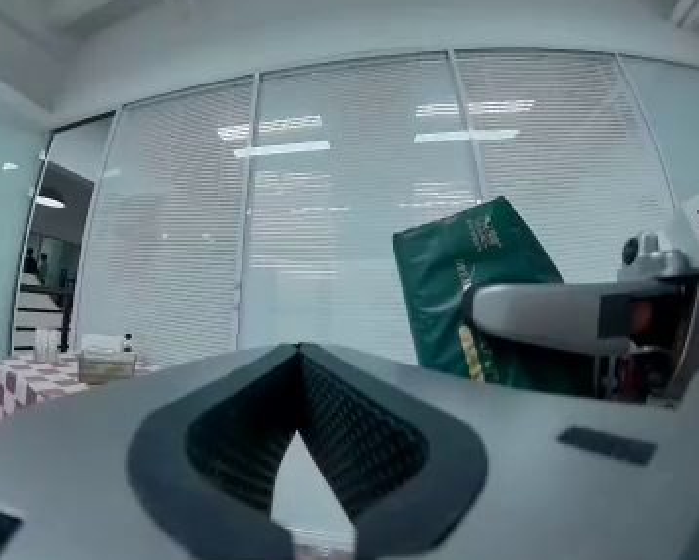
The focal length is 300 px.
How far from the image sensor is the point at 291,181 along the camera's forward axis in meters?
1.33

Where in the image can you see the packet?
(478, 278)

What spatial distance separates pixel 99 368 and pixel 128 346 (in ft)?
1.17

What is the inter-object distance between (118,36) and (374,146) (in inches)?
98.69

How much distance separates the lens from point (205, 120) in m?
1.40

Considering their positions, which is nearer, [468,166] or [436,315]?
[436,315]

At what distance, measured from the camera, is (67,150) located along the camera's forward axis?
1.70 m

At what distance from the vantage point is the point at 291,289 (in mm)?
1299

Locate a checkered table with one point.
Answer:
(30, 386)

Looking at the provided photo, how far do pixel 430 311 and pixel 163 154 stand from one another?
1804mm

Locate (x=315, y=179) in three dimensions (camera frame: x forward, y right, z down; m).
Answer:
(1.319, -0.154, -0.465)

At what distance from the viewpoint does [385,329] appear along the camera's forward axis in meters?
1.26

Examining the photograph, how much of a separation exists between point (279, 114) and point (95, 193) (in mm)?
1321

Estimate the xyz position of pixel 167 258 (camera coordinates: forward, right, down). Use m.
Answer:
(1.354, -0.927, -0.077)

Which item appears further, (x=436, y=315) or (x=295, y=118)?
(x=295, y=118)

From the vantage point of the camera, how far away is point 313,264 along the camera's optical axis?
1300 mm

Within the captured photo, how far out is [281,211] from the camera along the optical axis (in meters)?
1.32

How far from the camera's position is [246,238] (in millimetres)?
1327
